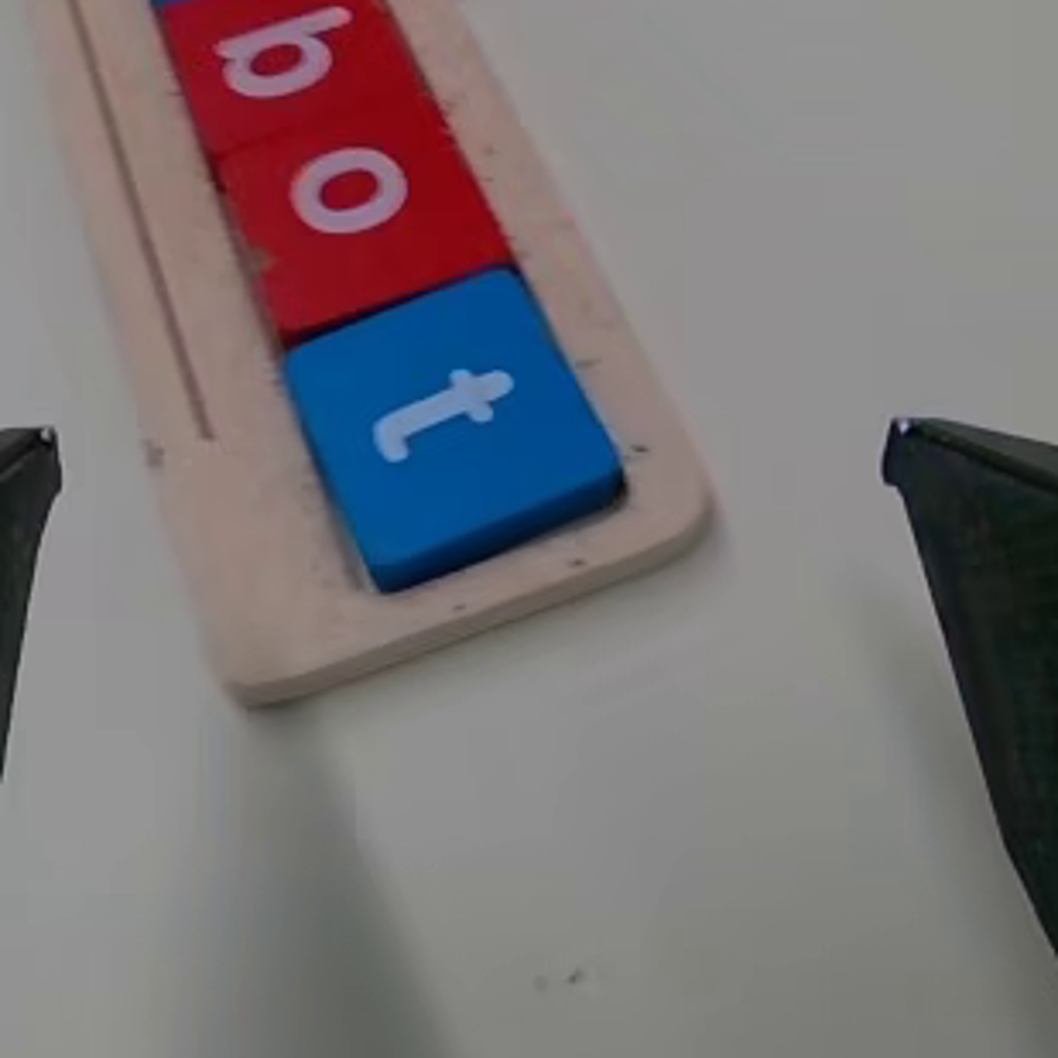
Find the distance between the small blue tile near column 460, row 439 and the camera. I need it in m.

around 0.154 meters

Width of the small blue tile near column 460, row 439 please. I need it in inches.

around 1.2 inches

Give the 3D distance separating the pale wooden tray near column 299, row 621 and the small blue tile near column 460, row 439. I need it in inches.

around 1.1 inches

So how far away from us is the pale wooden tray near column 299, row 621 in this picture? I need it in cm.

around 15.0 centimeters

